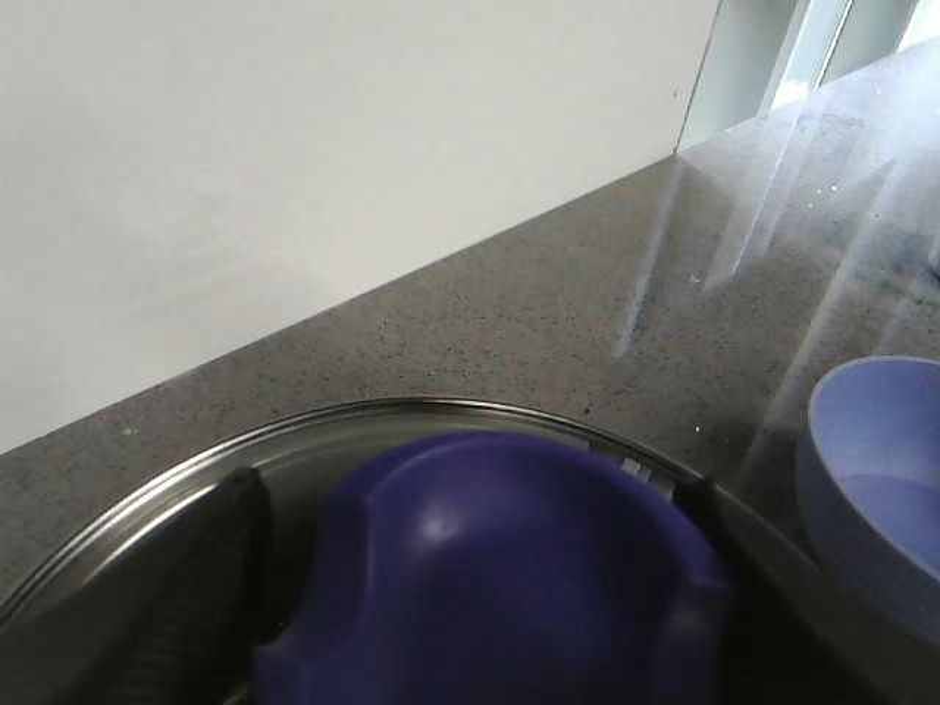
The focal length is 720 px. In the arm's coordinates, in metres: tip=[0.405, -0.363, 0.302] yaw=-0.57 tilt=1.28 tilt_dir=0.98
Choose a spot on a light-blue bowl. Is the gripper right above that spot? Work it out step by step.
Light-blue bowl: at (870, 447)
Where the gripper would land: (468, 528)
Offset right in the image ≈ 0.221 m
Offset up in the image ≈ 0.183 m
Image right, in the arm's axes = (cos(yaw), sin(yaw)) = (cos(-0.57), sin(-0.57)) = (0.842, -0.540)
Image up, in the arm's axes = (-sin(yaw), cos(yaw)) = (0.540, 0.842)
Move = offset right × image right + offset up × image up = 0.221 × (0.842, -0.540) + 0.183 × (0.540, 0.842) = (0.285, 0.035) m
Target = tip + move = (0.405, -0.363) + (0.285, 0.035) = (0.690, -0.328) m
Length of the move = √(0.285² + 0.035²) = 0.287 m
Lined up (within 0.02 m)? 0.287 ≥ 0.02, so no
